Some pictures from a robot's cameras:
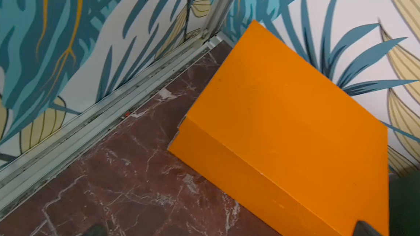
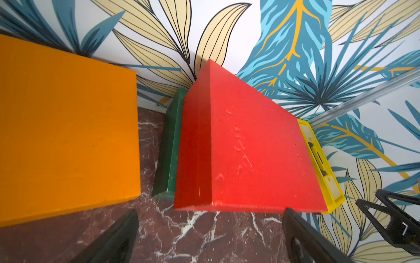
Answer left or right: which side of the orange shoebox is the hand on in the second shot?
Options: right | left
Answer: right
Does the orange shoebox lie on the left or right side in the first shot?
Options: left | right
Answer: right
